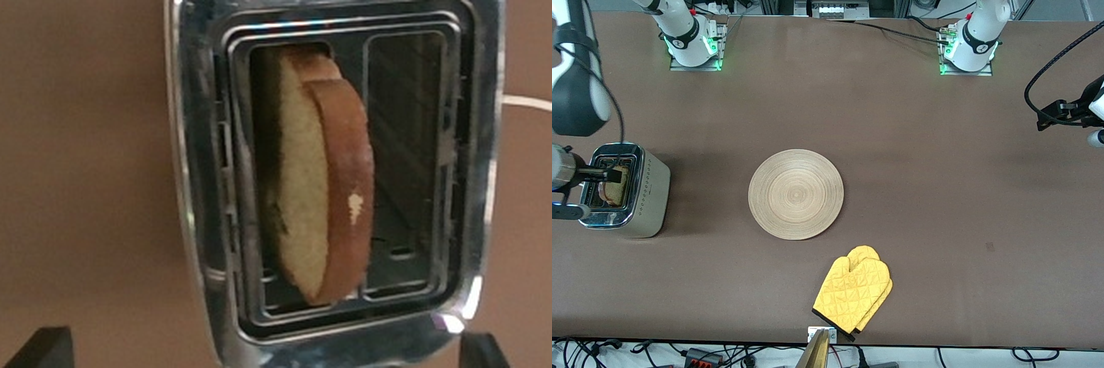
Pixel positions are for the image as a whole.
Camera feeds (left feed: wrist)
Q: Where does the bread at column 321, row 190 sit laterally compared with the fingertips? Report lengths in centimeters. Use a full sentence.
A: In the left-right direction, the bread at column 321, row 190 is displaced from the claw by 1.4 centimeters to the right.
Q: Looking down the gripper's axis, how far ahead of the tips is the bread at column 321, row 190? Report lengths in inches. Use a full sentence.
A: For the fingertips to be even with the bread at column 321, row 190, the arm must advance 3.7 inches.
